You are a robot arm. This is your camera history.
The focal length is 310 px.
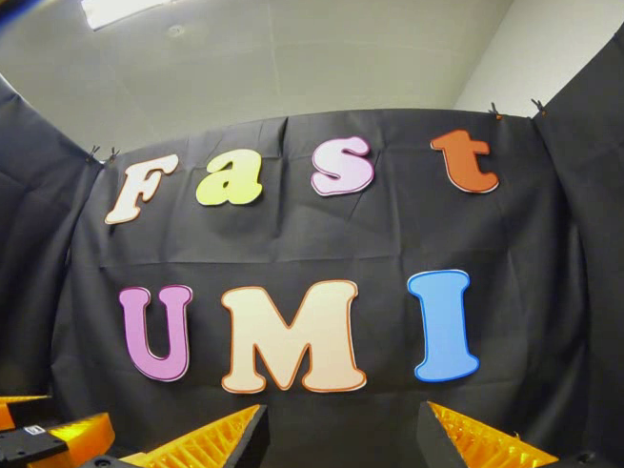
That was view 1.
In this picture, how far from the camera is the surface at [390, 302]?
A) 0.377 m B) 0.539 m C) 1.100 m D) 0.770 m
D
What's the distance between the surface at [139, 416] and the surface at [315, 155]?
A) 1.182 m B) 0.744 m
A
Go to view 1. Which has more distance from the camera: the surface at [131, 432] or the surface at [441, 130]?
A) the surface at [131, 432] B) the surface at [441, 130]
B
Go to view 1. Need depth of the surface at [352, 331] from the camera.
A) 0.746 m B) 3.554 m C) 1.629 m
A
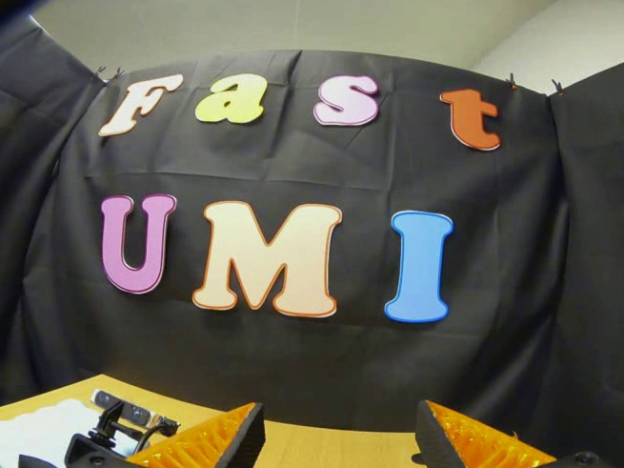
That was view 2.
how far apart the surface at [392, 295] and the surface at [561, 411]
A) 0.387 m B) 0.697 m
B
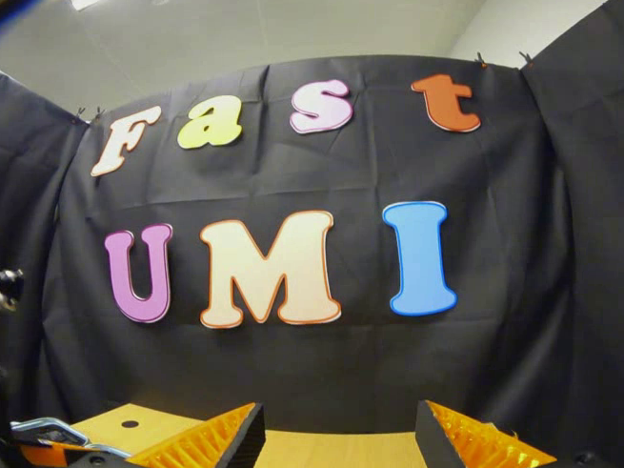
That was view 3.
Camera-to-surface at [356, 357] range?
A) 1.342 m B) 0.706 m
B
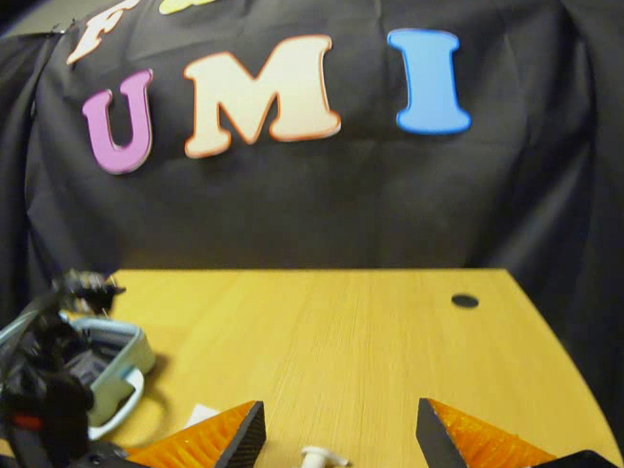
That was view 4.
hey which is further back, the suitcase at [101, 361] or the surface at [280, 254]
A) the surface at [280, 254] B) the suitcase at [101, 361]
A
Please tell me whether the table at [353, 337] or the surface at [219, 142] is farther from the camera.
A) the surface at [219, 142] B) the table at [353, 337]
A
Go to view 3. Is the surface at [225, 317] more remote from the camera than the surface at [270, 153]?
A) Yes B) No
B
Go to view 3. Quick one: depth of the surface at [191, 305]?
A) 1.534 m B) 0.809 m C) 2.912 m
B
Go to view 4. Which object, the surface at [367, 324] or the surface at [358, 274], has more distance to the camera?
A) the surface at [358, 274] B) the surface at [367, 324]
A
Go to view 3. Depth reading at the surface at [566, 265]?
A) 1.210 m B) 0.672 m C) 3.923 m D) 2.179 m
B
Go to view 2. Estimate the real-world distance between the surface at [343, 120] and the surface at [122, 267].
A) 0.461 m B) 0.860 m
B
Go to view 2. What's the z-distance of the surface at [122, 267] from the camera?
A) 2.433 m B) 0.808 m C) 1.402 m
B
